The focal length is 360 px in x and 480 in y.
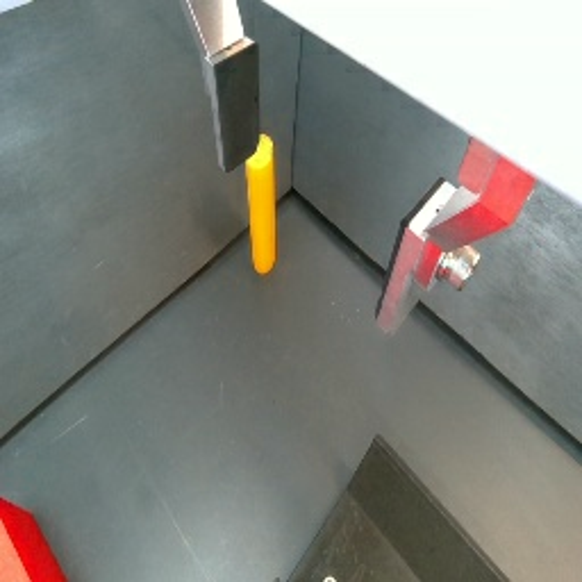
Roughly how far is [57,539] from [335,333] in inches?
9.75

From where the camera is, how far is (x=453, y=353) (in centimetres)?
32.1

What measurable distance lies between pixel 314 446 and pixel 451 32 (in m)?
0.25

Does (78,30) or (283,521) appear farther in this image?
(78,30)

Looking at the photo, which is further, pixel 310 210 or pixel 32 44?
pixel 310 210

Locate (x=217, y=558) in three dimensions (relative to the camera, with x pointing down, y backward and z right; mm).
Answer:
(139, -248, -47)

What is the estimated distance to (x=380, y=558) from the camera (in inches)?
9.50

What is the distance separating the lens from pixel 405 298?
11.7cm

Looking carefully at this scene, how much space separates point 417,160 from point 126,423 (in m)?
0.32

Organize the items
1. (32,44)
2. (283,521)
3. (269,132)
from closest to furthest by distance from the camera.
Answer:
(283,521) < (32,44) < (269,132)

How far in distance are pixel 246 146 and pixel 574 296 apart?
28.8cm

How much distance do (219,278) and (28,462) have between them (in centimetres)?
19.5

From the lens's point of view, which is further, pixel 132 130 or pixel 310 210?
pixel 310 210

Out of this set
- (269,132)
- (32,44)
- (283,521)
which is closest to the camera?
(283,521)

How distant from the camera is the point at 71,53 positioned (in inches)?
11.57

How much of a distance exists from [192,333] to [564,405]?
0.32 metres

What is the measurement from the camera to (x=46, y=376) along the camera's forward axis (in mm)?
292

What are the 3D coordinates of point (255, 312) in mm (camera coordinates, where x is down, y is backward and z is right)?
(14, -343, -27)

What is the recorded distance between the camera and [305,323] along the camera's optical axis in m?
0.34

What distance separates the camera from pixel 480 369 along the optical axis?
31.4cm

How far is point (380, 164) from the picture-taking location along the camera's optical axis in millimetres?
358

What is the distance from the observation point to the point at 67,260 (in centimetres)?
29.7

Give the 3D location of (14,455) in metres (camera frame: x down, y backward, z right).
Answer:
(0.097, -0.280, -0.214)
